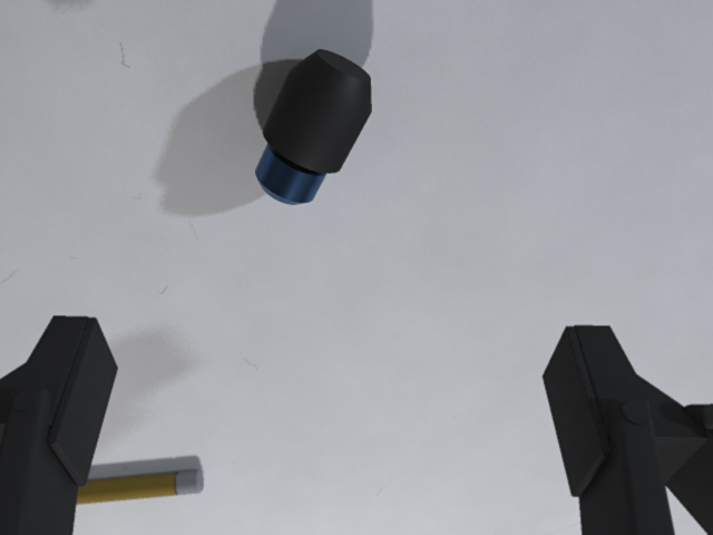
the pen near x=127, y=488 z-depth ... 0.24 m
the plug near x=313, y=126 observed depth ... 0.15 m
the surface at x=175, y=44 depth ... 0.16 m
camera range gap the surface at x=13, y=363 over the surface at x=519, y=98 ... 0.04 m
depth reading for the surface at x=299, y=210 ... 0.19 m
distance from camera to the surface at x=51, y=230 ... 0.19 m
